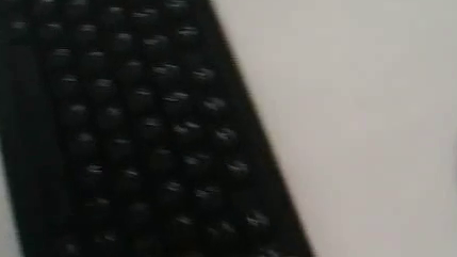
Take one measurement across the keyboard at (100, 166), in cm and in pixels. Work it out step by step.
Actual span ~ 13.9 cm
Edge pixels: (9, 188), (262, 128)
Apparent span = sqrt((262 - 9)**2 + (188 - 128)**2) = 260 px
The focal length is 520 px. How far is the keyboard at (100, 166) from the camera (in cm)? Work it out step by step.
Depth = focal length * actual span / apparent span = 520 * 13.9 / 260 = 27.8 cm
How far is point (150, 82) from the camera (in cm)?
29.0
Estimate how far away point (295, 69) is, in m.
0.305
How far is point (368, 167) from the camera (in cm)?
28.2
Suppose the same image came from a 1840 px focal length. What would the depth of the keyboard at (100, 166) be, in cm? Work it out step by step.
Depth = focal length * actual span / apparent span = 1840 * 13.9 / 260 = 98.4 cm
